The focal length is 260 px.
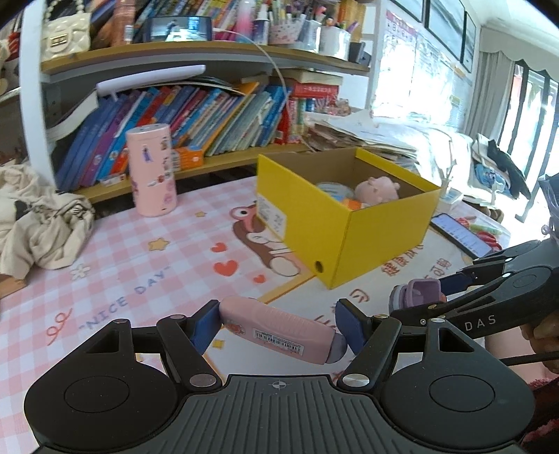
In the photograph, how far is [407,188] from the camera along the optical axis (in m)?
0.436

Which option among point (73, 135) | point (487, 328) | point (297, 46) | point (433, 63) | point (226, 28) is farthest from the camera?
point (433, 63)

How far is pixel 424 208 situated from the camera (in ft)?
1.206

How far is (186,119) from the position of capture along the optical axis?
0.532 m

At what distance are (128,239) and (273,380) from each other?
414 mm

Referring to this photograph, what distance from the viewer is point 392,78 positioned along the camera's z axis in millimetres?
1237

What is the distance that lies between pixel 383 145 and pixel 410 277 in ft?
1.270

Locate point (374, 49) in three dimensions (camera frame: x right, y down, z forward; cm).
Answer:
(31.1, -63.6, 65.3)

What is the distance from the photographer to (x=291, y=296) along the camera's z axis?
0.322m

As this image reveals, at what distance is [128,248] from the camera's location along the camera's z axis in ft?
1.206

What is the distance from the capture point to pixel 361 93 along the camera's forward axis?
0.809 m

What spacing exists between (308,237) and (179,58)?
0.503 m

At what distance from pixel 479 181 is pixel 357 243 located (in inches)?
104.65

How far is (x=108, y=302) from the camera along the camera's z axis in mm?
276

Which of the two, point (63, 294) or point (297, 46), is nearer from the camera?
point (63, 294)

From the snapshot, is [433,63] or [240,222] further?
[433,63]

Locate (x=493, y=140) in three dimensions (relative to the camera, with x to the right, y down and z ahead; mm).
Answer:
(2528, -1191, 2162)

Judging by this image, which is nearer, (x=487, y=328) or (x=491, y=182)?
(x=487, y=328)

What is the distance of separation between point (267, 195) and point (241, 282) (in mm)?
156

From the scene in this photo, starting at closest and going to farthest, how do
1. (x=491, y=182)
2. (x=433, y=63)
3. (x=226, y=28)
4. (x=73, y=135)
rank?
(x=73, y=135) < (x=226, y=28) < (x=433, y=63) < (x=491, y=182)

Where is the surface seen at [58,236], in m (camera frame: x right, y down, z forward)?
(-0.364, -0.007, 0.312)

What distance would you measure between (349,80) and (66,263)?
0.986m

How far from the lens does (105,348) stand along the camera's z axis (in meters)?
0.072
